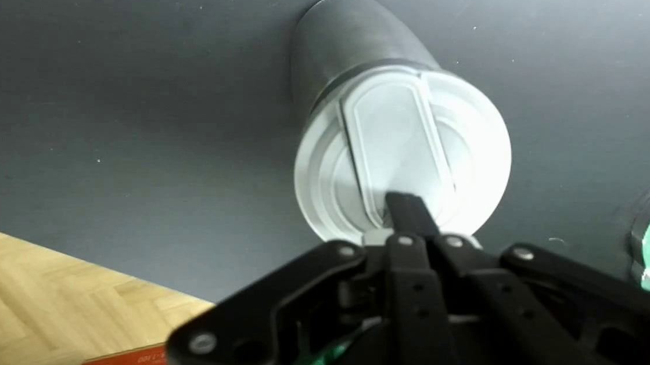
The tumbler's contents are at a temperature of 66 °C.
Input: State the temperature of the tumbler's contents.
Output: 66 °C
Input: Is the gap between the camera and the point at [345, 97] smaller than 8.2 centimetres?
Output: No
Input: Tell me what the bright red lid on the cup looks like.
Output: The lid isn't red; it is pale whitish-grey and translucent, with a raised strip across it.
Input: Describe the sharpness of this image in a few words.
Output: Slightly blurry and soft.
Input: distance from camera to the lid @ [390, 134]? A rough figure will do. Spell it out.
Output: Eighteen centimetres
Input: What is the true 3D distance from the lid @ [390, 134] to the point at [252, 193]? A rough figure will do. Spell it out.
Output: Twenty-nine centimetres
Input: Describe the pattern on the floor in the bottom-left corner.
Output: It has a wood-grain pattern laid out like parquet.
